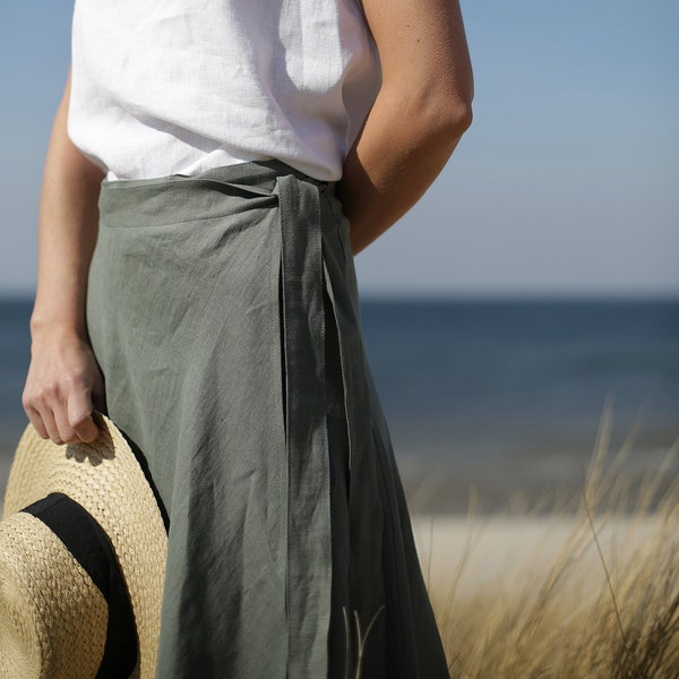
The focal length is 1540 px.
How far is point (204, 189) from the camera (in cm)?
186.0
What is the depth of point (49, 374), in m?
2.02
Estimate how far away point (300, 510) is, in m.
1.79
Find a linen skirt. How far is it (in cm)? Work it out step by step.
Position in the image: (259, 429)
Endpoints: (187, 180), (327, 673)
Apparent span = √((327 − 187)² + (673 − 180)²) = 512 px
Actual span ≈ 61.0 cm
Distance = focal length × actual span / apparent span = 1540 × 61.0 / 512 = 183.5 cm
